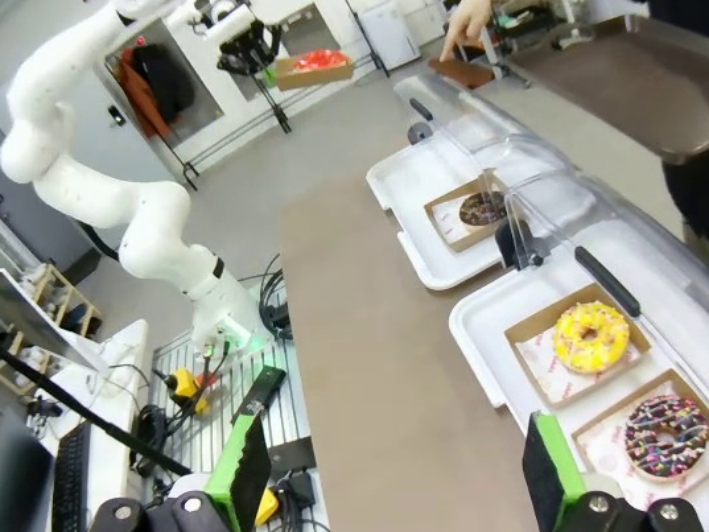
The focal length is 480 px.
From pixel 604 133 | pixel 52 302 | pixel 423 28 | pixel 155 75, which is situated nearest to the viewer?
pixel 604 133

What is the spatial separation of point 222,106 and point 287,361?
11.964 ft

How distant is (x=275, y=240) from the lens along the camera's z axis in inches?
112.99

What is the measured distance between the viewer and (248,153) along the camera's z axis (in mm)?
4174

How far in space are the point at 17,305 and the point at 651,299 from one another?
1174 millimetres

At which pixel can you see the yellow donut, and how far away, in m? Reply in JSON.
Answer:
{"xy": [590, 335], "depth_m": 0.527}

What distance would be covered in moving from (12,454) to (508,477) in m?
1.066

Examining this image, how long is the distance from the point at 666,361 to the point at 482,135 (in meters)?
0.422

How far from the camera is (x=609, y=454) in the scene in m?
0.428

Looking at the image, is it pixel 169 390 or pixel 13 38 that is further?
pixel 13 38

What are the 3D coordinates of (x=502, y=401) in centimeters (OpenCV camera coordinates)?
(17.5, 16.0, 53.2)

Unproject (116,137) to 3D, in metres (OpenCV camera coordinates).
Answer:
(-2.078, -1.133, 3.744)

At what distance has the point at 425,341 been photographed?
2.250 feet

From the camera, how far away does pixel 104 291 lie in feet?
11.973

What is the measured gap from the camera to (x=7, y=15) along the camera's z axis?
296.2 cm

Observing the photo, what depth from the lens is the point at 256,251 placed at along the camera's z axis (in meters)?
2.866

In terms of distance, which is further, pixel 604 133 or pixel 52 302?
pixel 52 302

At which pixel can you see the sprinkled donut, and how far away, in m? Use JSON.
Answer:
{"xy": [668, 434], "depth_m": 0.390}

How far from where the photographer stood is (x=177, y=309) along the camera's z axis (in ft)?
9.084
